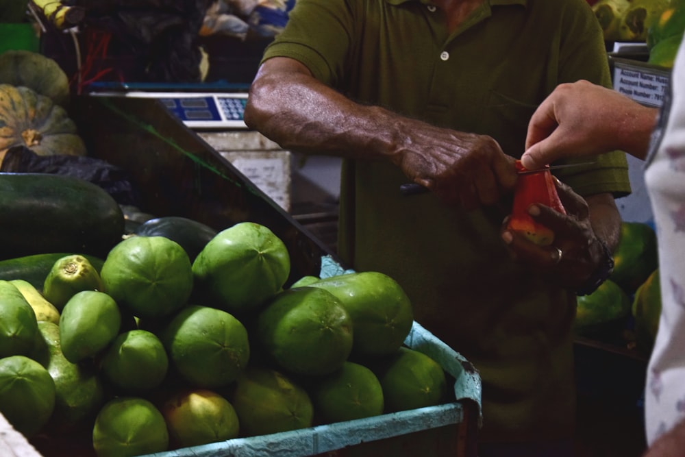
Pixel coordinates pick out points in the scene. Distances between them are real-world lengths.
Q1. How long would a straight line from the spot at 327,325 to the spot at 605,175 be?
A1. 0.60 m.

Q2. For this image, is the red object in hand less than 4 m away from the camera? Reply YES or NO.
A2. YES.

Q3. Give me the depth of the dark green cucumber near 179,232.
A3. 1.67 m.

